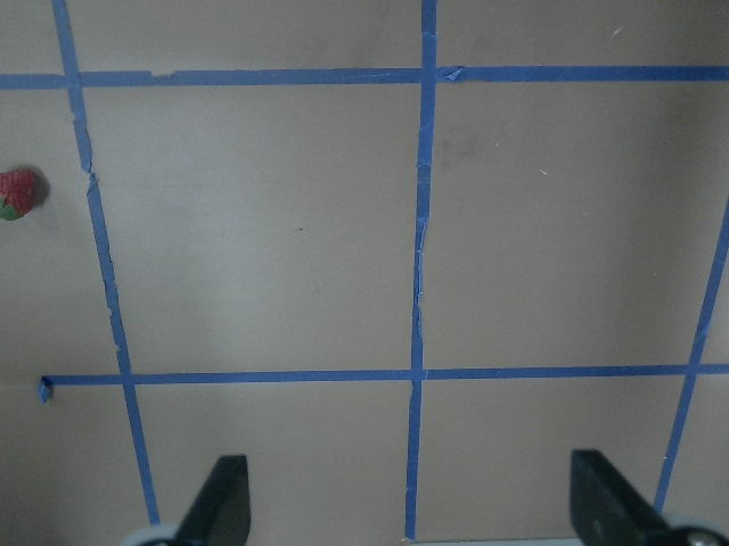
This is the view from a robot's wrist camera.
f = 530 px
Input: How much do the fingers need to go left or right to get in line with the red strawberry? Measure in inches. Roughly is fine. Number only. Positive means right.
Output: -10
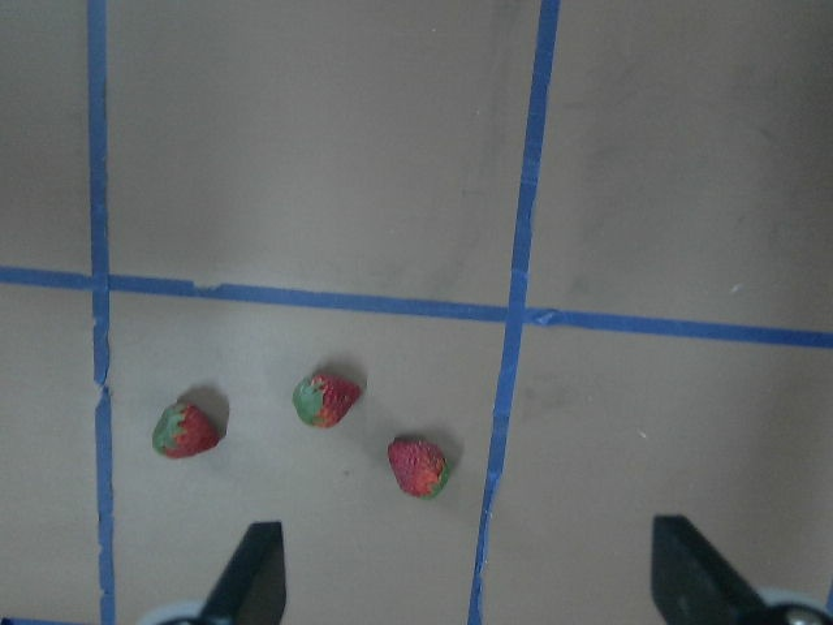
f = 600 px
Input: How much do the fingers need to go left or right to get in line with the red strawberry located at (322, 397)? Measure in inches. Roughly is fine. Number only. Use signs: + is right.
Output: -3
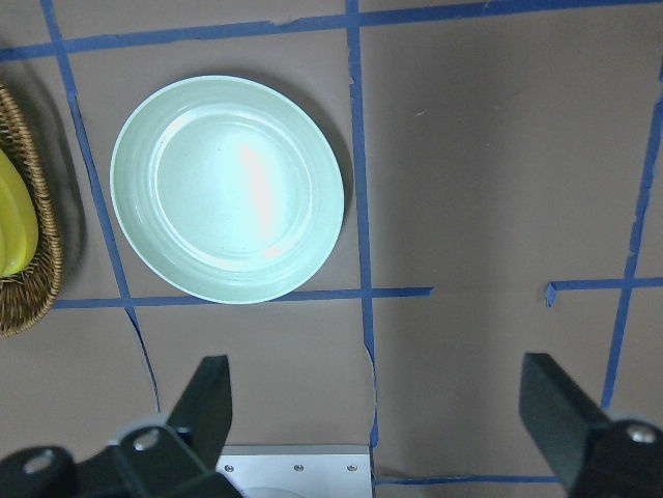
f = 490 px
Input: How much do the fingers need to go left or right to get in line with the plate located at (226, 186)? Measure in inches. Roughly is fine. Number only. Count right as positive.
Output: -5
